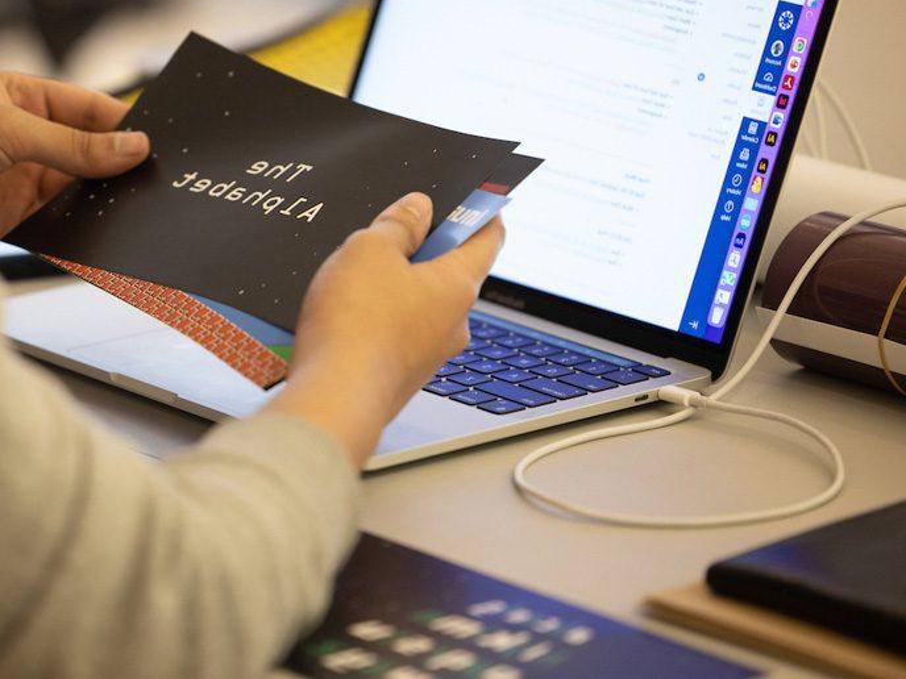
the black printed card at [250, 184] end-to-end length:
21.1 centimetres
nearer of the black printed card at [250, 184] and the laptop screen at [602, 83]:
The black printed card
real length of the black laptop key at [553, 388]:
2.7 centimetres
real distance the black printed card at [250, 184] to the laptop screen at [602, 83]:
21.8 centimetres
